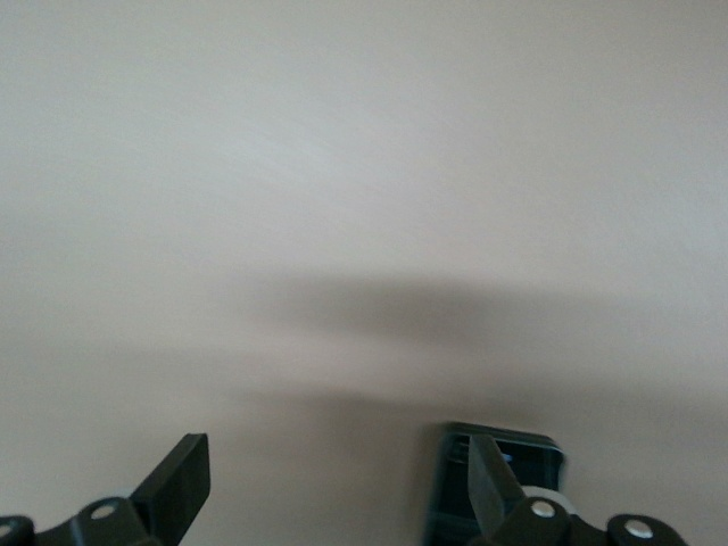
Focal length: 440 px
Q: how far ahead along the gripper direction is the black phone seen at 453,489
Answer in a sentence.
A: The axial distance from the jaws to the black phone seen at 453,489 is 6.6 cm.
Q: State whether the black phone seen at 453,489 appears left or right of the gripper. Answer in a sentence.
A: In the photo, the black phone seen at 453,489 is found to the right of the gripper.
